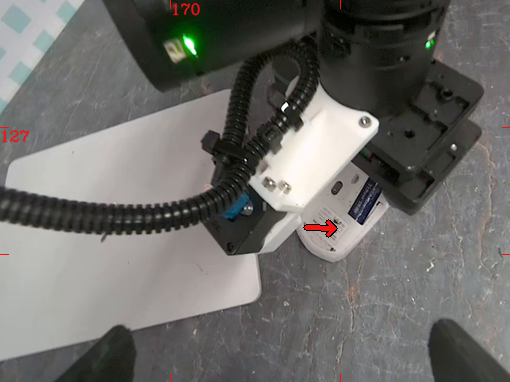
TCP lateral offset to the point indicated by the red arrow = right by 0.046 m
